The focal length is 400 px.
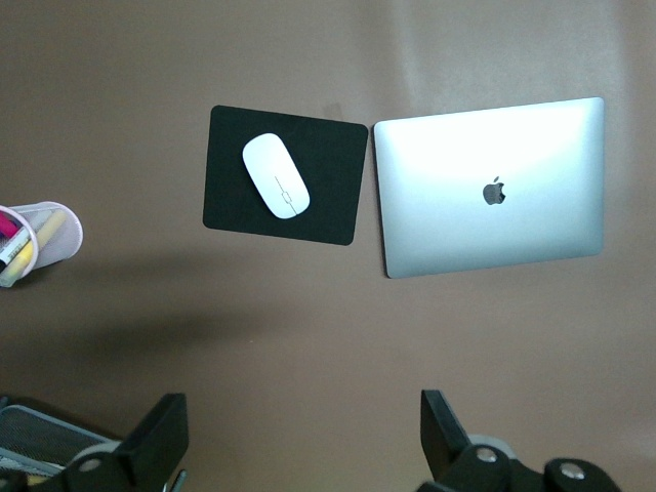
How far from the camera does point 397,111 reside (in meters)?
0.515

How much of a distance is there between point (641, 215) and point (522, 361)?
261 millimetres

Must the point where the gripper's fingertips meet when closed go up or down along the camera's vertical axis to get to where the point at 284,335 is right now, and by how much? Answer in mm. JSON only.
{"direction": "down", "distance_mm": 60}

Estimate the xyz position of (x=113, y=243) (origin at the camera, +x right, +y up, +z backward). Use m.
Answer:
(-0.299, 0.010, -0.542)

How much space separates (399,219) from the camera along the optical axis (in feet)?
1.757

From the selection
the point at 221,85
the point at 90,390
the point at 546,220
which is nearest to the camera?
the point at 221,85

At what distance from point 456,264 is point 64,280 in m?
0.547

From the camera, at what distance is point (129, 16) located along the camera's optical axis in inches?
19.28

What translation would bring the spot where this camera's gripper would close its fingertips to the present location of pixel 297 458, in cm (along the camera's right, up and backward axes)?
(-4.1, -25.8, -44.3)

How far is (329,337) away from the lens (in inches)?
22.50

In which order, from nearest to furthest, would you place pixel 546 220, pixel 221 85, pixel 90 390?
pixel 221 85, pixel 546 220, pixel 90 390

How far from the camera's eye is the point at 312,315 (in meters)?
0.565

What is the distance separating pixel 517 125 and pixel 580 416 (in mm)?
448

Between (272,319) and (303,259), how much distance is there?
0.321 ft

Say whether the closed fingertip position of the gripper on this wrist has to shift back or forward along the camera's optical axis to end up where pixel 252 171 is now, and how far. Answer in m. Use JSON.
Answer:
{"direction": "forward", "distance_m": 0.341}

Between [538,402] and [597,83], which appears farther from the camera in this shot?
[538,402]

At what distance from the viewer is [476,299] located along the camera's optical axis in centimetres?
56.4

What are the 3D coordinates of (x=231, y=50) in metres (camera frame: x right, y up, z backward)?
(-0.126, 0.252, -0.499)

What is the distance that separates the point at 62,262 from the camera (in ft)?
1.788

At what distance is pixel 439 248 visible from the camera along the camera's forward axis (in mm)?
544

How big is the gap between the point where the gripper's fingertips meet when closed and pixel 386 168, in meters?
0.405

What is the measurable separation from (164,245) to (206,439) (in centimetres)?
30.1

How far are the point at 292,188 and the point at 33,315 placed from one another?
41.4cm

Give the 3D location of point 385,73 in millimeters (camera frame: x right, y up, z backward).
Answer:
(70, 227, -506)

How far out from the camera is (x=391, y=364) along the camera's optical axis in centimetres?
58.0

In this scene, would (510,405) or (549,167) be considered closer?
(549,167)
